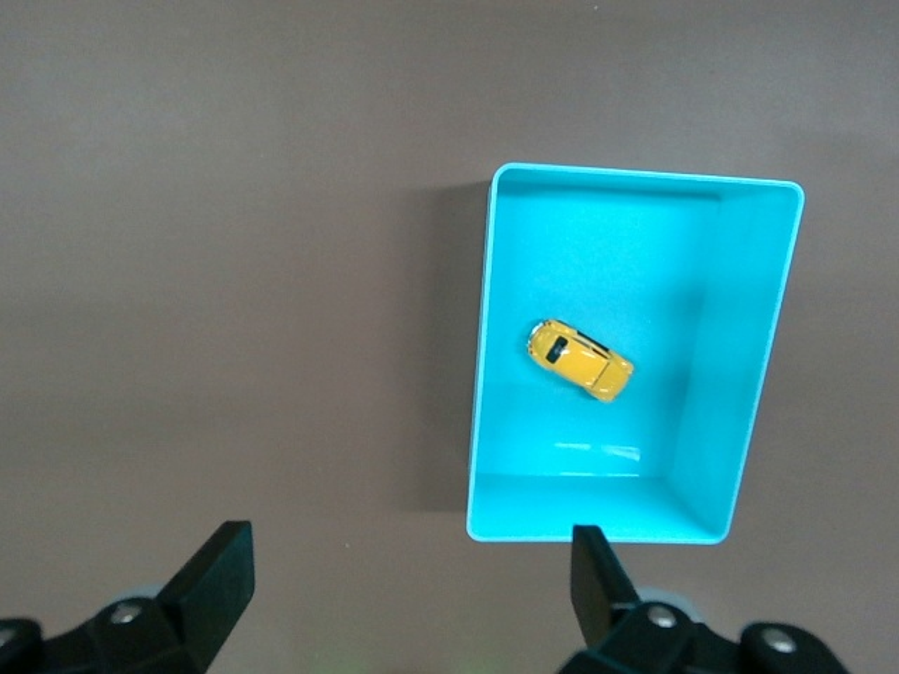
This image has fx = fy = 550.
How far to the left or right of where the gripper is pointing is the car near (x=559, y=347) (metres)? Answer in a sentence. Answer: The horizontal offset in the image from the tool tip to the car near (x=559, y=347) is 0.112 metres to the right.
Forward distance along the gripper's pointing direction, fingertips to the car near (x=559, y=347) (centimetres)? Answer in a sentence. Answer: Counting only the direction the gripper points, the car near (x=559, y=347) is ahead of the jaw tips by 33.9 centimetres.
